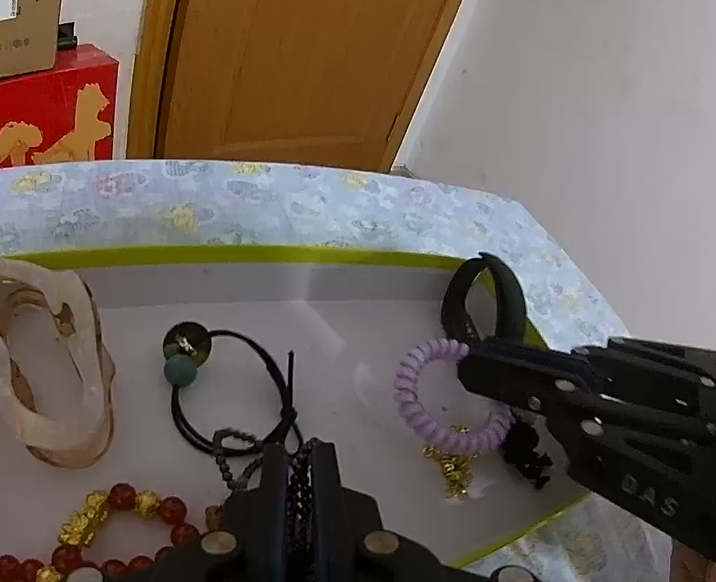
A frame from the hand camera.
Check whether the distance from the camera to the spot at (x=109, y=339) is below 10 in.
yes

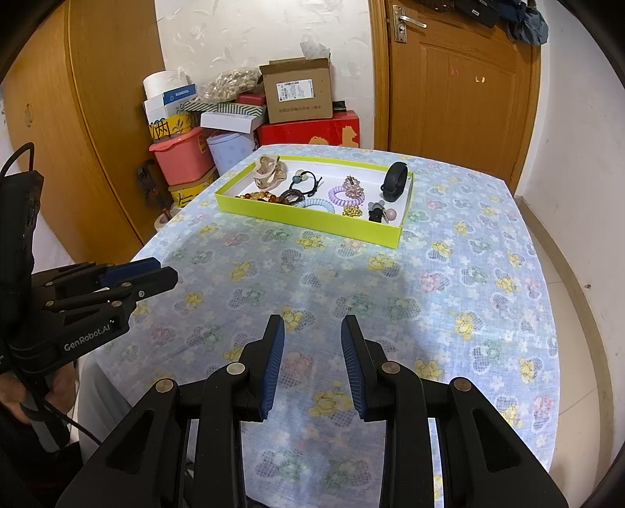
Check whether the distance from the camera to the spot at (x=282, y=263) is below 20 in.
yes

